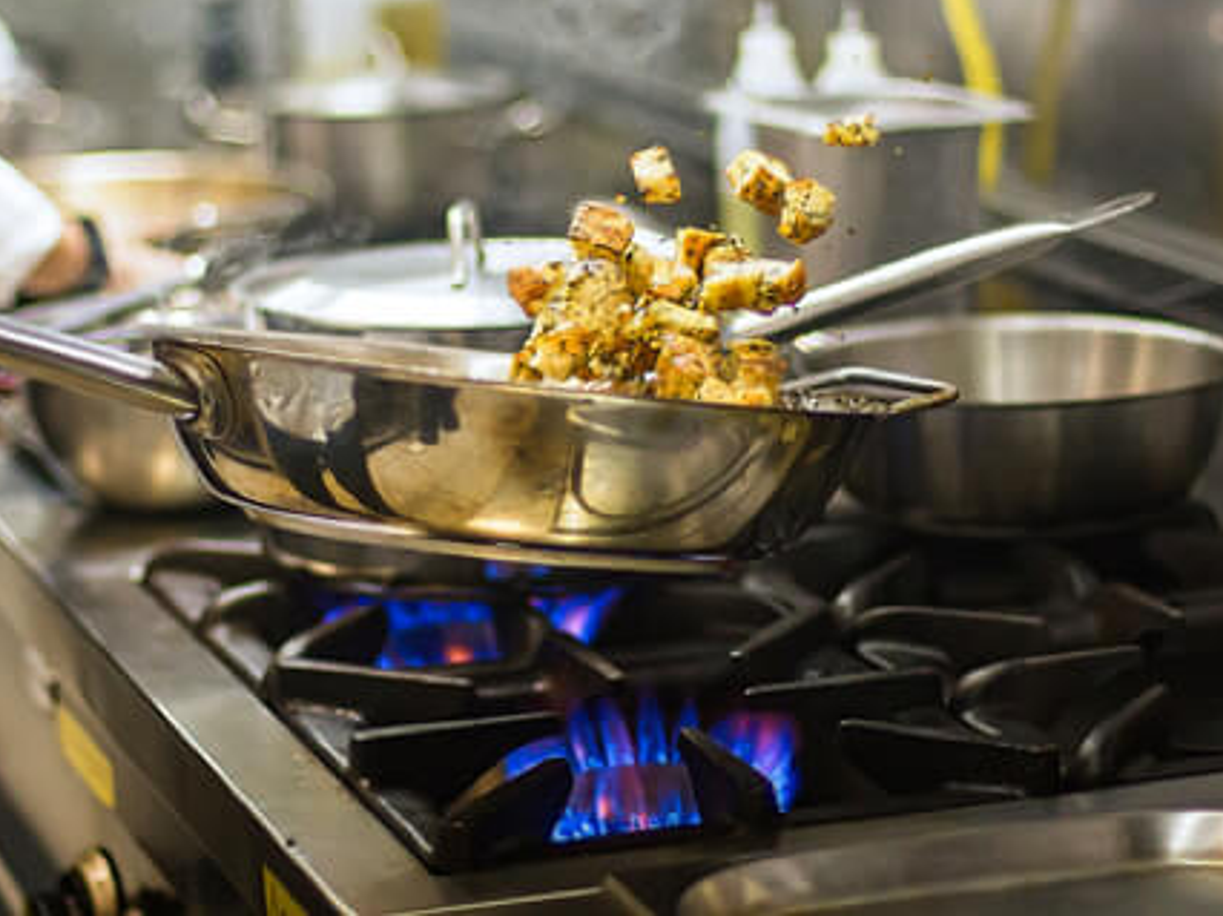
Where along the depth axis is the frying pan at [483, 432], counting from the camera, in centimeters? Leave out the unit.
144.0
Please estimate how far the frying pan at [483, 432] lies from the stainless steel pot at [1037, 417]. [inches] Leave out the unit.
13.2
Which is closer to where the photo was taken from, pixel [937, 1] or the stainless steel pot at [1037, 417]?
stainless steel pot at [1037, 417]
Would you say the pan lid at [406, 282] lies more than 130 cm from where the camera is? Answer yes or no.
Yes.
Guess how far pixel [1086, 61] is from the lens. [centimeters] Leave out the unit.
204.9
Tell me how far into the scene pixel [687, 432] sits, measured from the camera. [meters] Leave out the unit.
1.424
